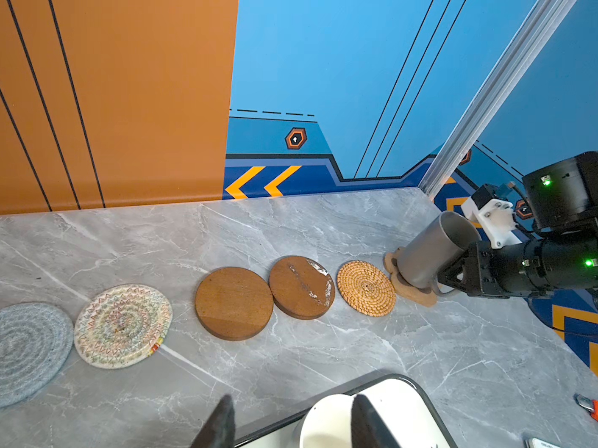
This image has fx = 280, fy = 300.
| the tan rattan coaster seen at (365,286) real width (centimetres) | 10.9 |
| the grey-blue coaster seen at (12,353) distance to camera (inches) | 12.0 |
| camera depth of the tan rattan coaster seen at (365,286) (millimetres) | 496 |
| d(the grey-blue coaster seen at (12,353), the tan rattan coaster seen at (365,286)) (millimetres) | 468 |
